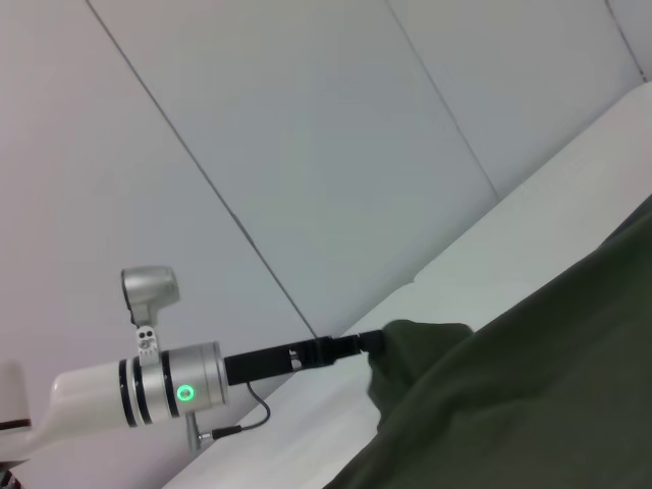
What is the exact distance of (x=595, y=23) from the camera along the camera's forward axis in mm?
1086

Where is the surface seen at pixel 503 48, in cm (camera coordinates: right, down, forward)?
(28.3, -32.8, 102.3)

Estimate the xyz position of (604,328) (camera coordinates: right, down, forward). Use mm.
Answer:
(217, 64, 494)

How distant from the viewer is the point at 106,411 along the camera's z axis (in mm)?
504

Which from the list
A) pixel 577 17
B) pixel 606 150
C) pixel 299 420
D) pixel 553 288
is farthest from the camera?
pixel 577 17

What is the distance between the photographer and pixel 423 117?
96.8cm

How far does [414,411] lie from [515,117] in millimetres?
683

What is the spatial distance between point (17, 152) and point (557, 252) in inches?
25.20

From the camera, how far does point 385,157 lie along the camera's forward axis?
3.093 ft

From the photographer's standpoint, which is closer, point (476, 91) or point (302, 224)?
point (302, 224)

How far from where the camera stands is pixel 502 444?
1.406 feet

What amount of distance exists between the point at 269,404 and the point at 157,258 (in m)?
0.241

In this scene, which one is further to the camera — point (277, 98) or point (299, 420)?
point (277, 98)

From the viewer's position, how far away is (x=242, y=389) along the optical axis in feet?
2.761

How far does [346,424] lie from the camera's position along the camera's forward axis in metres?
0.619

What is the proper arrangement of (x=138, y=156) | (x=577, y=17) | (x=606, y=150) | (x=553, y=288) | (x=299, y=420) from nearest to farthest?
(x=553, y=288), (x=299, y=420), (x=138, y=156), (x=606, y=150), (x=577, y=17)

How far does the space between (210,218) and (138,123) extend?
152 mm

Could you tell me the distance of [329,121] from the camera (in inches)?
35.69

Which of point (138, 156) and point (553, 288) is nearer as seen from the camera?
point (553, 288)

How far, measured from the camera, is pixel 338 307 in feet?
2.983

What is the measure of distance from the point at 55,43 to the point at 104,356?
0.390 metres

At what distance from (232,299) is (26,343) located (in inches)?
10.05

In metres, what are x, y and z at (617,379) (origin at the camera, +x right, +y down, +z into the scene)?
(0.196, 0.090, 0.426)
